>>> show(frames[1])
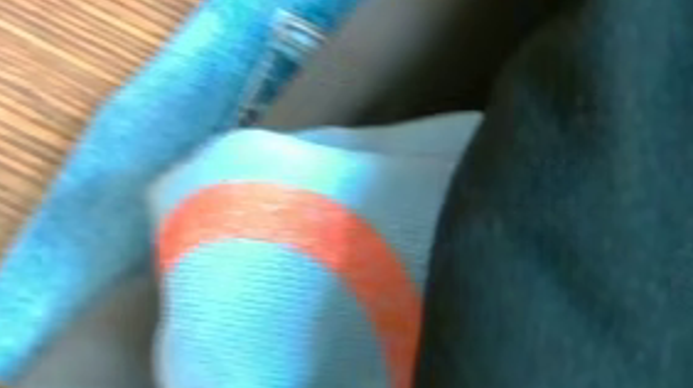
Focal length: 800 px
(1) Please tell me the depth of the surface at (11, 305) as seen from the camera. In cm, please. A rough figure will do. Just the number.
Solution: 20
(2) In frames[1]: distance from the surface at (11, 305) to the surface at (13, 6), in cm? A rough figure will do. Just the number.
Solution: 10
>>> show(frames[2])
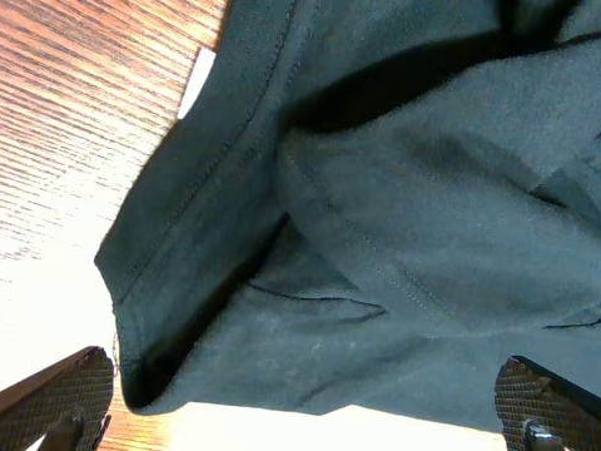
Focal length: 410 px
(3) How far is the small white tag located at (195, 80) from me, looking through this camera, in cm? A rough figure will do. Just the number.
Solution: 14
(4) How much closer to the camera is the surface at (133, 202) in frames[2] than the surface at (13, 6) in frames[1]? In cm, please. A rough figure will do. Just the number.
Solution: 9
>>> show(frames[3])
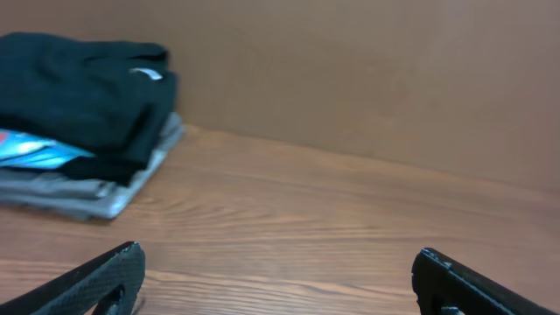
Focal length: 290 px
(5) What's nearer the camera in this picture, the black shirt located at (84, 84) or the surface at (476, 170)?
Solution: black shirt located at (84, 84)
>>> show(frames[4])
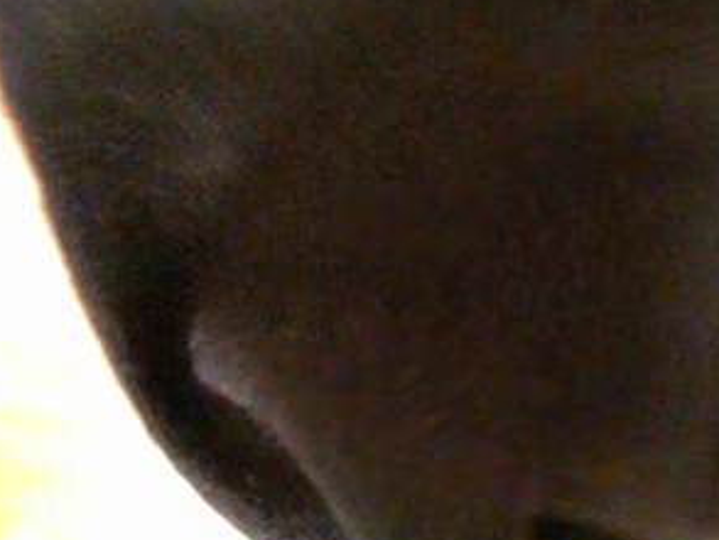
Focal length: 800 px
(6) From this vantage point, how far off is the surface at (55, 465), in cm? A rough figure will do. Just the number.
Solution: 16
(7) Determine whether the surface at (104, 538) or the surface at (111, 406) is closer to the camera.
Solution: surface at (111, 406)
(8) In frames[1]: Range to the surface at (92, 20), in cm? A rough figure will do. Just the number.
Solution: 25
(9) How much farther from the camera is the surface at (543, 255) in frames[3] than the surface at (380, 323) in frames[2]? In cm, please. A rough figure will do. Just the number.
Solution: 38
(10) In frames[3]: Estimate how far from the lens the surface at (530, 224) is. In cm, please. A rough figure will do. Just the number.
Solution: 66
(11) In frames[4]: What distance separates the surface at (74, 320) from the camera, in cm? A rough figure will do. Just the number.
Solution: 14
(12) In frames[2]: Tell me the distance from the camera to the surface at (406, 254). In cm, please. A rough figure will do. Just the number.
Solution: 17
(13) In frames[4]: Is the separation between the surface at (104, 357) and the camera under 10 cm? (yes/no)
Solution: no
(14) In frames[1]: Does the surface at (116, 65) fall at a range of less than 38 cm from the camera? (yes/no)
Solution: yes
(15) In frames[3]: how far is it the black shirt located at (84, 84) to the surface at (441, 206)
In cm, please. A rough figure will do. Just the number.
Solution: 69
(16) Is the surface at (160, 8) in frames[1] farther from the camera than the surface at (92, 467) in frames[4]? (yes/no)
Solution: yes
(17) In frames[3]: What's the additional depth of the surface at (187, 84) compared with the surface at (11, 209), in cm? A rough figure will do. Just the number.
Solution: 23
